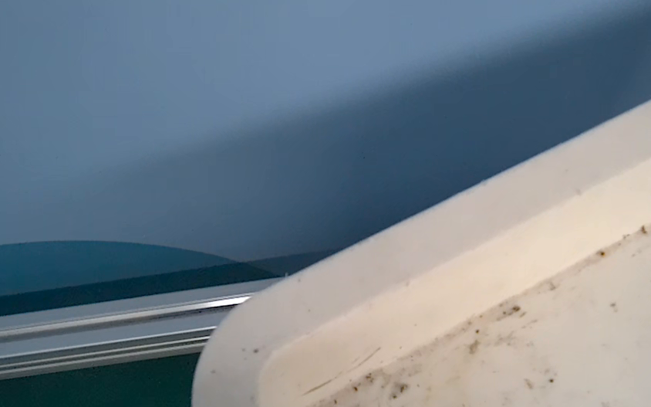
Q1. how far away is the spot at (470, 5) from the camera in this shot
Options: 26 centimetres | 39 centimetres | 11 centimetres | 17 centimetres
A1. 26 centimetres

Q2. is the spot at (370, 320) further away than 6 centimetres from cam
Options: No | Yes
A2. Yes

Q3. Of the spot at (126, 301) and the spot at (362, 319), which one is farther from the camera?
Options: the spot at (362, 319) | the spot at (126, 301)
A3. the spot at (126, 301)

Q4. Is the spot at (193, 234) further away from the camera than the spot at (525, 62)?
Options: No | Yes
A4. Yes

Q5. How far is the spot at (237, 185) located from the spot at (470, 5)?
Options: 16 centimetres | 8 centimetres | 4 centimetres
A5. 16 centimetres

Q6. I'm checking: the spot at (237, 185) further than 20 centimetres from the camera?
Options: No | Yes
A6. Yes

